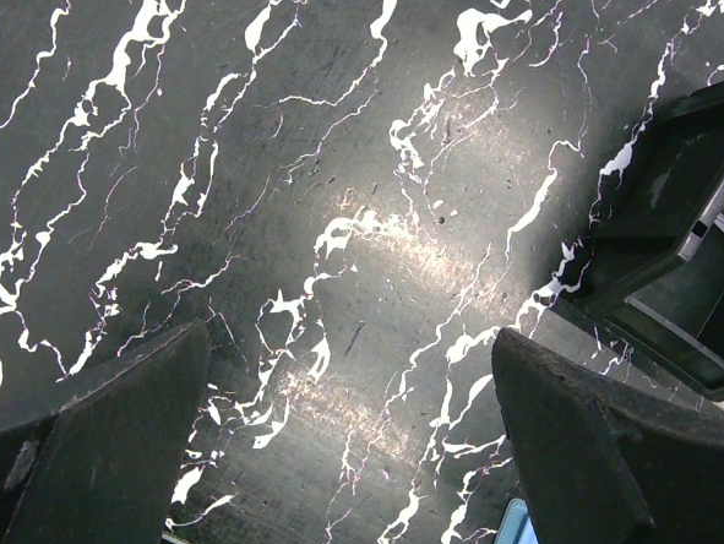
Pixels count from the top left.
By my estimate, pixel (x=444, y=53) is 292 millimeters from the camera.
From the viewpoint of this photo, pixel (x=533, y=1) is 300 millimeters away.
In this image, the depth of pixel (x=513, y=105) is roughly 301 millimeters.
The distance separating pixel (x=577, y=292) and pixel (x=706, y=270) is roughly 96 millimeters.
From the lens, pixel (x=679, y=49) is about 319 millimeters away.
As the crow flies, pixel (x=513, y=105) to pixel (x=554, y=199) is 64 millimeters.
